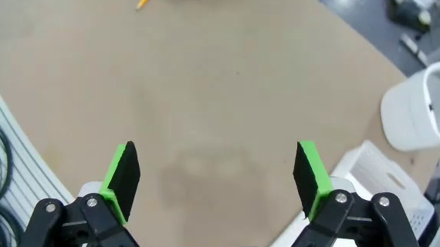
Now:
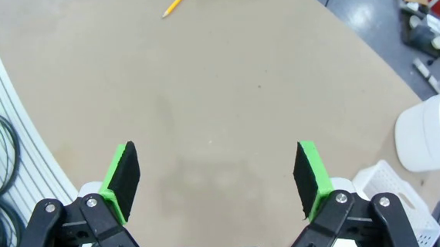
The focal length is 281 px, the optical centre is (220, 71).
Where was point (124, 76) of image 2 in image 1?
[104, 73]
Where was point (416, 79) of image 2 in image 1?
[404, 56]
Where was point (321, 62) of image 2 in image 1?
[300, 45]
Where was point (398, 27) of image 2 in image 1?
[383, 3]
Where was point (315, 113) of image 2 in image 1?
[296, 97]
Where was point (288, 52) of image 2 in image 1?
[266, 37]
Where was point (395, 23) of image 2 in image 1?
[380, 0]
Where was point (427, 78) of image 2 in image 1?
[415, 53]
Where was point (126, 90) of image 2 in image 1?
[107, 87]
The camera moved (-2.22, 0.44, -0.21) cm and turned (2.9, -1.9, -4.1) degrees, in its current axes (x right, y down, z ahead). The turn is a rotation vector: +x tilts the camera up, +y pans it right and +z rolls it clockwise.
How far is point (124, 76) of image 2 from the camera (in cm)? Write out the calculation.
In image 1: (104, 73)
Lens distortion: too large to triangulate
Depth by eye ~ 48.6 cm
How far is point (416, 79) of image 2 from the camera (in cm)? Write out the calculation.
In image 1: (404, 56)
Lens distortion: too large to triangulate
Depth by eye ~ 150.8 cm
